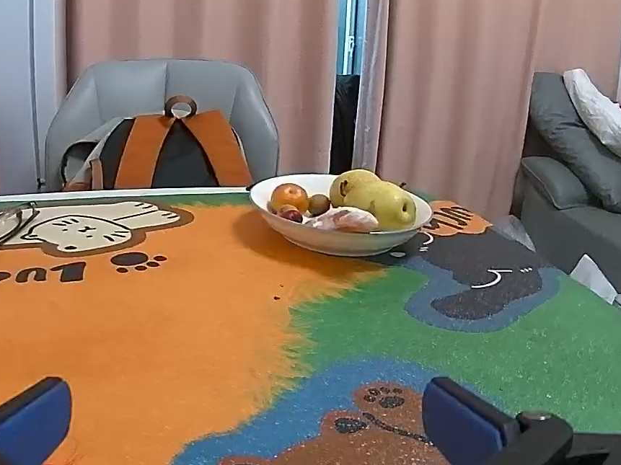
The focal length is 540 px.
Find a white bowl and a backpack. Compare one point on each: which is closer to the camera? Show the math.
White bowl: at (328, 243), depth: about 52.0 cm
Backpack: at (164, 151), depth: about 97.5 cm
Comparison: 52.0 < 97.5
Answer: white bowl
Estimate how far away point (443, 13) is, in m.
1.751
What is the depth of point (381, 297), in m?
0.465
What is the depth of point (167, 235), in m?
0.578
